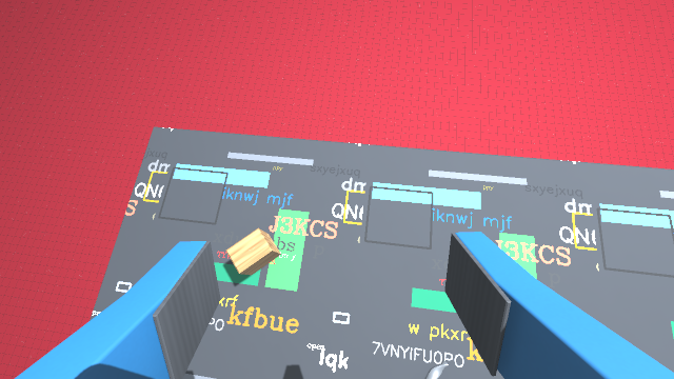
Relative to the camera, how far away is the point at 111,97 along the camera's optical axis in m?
1.18

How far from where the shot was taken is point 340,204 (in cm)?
37.0

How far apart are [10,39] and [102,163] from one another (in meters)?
0.80

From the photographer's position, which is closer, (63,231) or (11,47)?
(63,231)

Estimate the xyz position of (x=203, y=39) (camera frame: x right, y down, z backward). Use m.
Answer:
(-0.530, -0.597, -1.236)

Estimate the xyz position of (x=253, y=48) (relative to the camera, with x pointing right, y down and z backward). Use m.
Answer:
(-0.325, -0.545, -1.204)

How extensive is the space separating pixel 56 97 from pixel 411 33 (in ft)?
4.55

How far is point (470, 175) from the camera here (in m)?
0.37

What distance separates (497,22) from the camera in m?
1.16

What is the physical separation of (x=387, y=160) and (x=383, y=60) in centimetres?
88.7

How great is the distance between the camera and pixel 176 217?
1.247ft

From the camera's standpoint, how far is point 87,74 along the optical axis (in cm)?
122.5

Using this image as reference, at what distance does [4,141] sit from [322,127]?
1193mm

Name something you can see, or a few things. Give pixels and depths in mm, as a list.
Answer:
- block (253, 252): 318 mm

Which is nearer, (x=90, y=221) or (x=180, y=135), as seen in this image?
(x=180, y=135)

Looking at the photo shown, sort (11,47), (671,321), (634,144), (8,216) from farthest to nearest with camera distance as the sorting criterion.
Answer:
(11,47) → (8,216) → (634,144) → (671,321)

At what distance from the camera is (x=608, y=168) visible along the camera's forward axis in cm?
36.0

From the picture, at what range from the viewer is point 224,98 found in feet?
3.76
